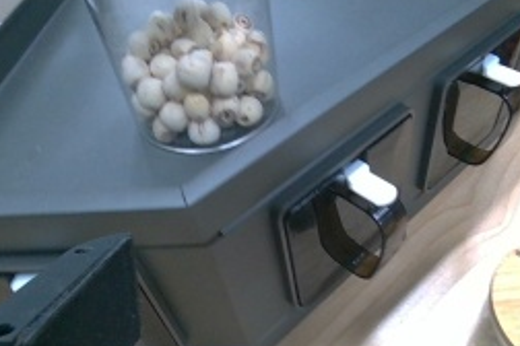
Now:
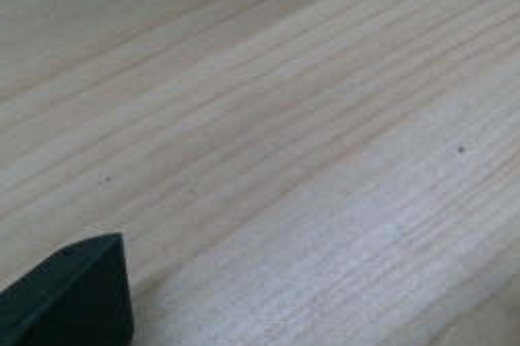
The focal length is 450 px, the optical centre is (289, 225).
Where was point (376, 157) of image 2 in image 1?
out of view
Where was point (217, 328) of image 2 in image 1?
out of view
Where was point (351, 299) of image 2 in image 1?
out of view
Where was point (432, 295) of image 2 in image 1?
out of view
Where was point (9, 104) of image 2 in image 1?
out of view
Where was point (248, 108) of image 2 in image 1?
out of view
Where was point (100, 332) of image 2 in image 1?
on the gripper
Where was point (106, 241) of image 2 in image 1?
on the gripper
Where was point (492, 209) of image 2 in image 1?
out of view
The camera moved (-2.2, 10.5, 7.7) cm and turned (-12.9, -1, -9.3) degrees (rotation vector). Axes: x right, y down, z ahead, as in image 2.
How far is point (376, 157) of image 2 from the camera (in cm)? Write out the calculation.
Match in image 1: out of view, so can't triangulate
Depth by eye ≈ 12.5 cm
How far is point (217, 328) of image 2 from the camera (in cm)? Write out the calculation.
Match in image 1: out of view, so can't triangulate
Depth by eye ≈ 10.2 cm
